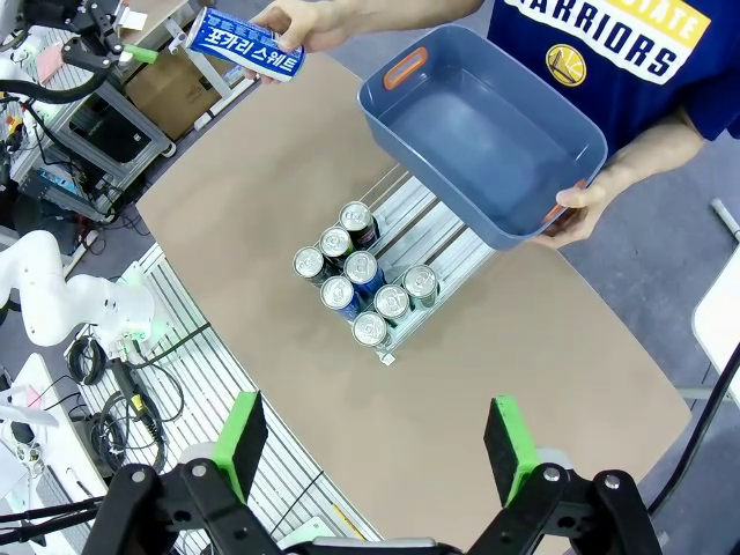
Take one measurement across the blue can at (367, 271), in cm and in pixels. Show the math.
Actual span ≈ 4.6 cm
Edge pixels: (352, 282), (377, 265)
Apparent span = √((377 − 352)² + (282 − 265)²) = 30 px
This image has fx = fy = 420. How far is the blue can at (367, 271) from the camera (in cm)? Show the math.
Depth = focal length × actual span / apparent span = 420 × 4.6 / 30 = 64.4 cm
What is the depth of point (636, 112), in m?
0.491
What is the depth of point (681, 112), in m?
0.455
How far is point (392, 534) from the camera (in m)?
0.678
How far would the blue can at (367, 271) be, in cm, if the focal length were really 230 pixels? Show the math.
Depth = focal length × actual span / apparent span = 230 × 4.6 / 30 = 35.3 cm
